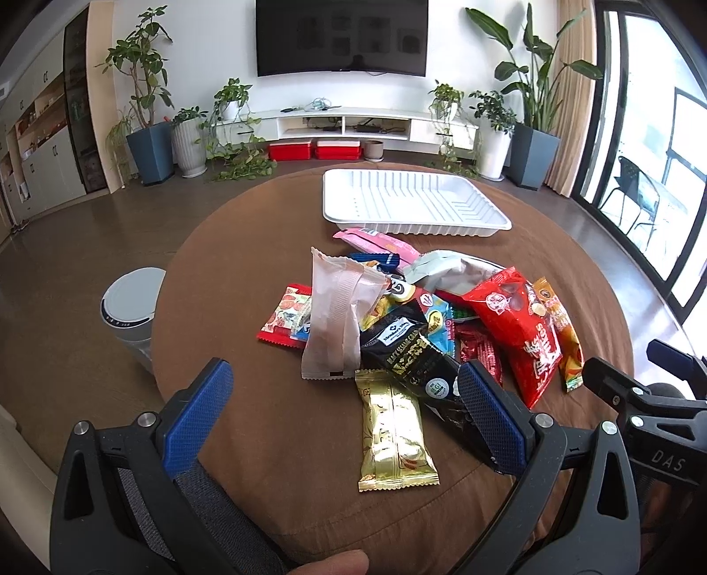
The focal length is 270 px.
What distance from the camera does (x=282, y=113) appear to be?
6.287ft

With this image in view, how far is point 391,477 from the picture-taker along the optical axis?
13.4 centimetres

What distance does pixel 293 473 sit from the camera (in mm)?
140

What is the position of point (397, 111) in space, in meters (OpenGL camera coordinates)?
(0.436, 1.507, -2.008)

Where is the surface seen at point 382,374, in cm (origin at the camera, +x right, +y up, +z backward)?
(2.5, -6.3, -18.4)

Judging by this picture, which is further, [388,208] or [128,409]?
[128,409]

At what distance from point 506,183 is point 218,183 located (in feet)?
8.551

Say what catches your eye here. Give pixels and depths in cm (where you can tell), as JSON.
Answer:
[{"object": "black packet", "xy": [410, 354], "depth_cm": 16.3}, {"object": "grey round bin", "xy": [131, 304], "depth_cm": 45.3}, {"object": "TV console", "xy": [376, 121]}, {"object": "gold bar packet", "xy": [393, 434], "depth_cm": 15.1}, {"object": "round brown table", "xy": [264, 442], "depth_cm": 15.5}, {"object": "empty white plastic tray", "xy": [413, 204], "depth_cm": 42.1}]

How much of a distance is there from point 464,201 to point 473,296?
0.297 metres

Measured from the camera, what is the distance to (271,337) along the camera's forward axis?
216 millimetres

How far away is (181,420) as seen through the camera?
0.206 ft

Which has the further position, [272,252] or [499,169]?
[499,169]

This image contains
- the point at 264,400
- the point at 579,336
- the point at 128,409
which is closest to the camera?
the point at 264,400

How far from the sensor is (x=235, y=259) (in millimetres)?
298

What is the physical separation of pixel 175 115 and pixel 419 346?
2853 mm

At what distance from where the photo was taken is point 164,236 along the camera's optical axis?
1.447m

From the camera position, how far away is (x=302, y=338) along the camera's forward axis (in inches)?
8.29

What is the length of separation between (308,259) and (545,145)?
108.18 inches
